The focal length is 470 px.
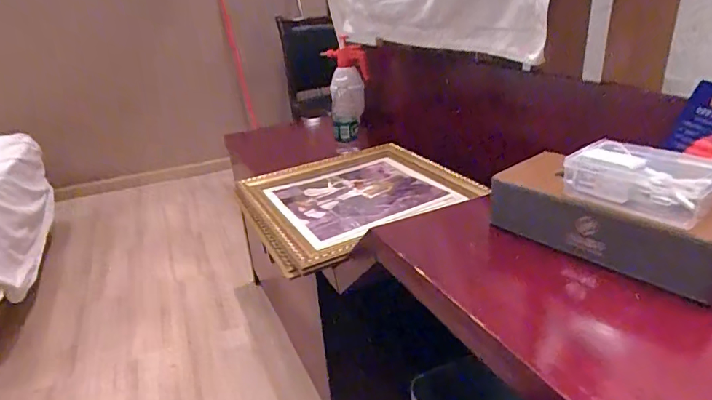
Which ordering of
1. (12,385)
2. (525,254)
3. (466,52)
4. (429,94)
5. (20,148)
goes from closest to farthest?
(525,254) < (466,52) < (429,94) < (12,385) < (20,148)

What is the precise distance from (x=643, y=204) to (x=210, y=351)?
1.359 meters

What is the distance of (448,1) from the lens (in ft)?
3.189

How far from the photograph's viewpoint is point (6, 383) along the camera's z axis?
140.4cm

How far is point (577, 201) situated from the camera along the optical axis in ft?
1.709

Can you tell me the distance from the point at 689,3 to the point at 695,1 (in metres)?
0.011

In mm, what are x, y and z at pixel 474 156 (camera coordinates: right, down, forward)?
(344, -126, 1357)

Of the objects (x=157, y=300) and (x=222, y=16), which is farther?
(x=157, y=300)

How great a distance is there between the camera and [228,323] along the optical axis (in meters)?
1.587

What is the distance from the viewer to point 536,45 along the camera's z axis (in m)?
0.762

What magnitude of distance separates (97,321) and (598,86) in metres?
1.654

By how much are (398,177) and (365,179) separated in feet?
0.294

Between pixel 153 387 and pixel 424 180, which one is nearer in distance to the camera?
pixel 424 180

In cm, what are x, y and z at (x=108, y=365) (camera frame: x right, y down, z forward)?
(-77.0, 51.6, 145.3)

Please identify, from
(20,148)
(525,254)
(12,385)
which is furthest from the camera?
(20,148)

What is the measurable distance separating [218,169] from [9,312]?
4.265ft

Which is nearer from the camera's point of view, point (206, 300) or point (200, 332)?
point (200, 332)

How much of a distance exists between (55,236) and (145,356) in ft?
3.666

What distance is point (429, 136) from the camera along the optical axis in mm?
1420

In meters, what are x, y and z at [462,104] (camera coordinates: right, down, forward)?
(0.277, -0.249, 1.213)

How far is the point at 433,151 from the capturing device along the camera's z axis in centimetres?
144.0

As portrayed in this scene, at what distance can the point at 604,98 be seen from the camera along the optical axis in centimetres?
87.6
